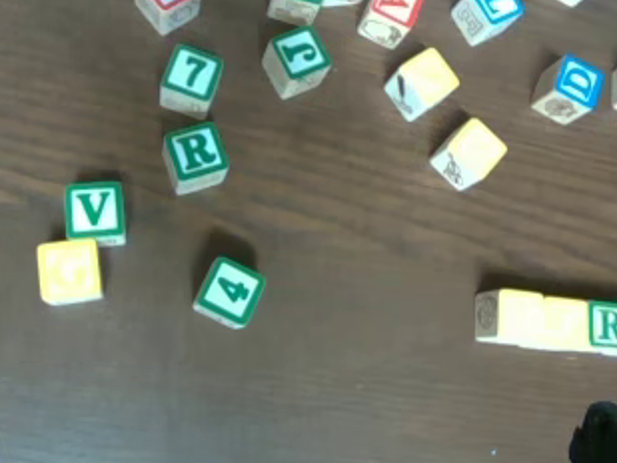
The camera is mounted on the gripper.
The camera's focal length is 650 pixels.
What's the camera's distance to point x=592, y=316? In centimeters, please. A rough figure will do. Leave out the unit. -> 41
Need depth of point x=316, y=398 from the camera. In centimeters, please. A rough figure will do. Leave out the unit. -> 39
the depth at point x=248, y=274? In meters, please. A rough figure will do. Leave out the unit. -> 0.36
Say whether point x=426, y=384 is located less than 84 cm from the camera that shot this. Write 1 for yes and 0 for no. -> 1
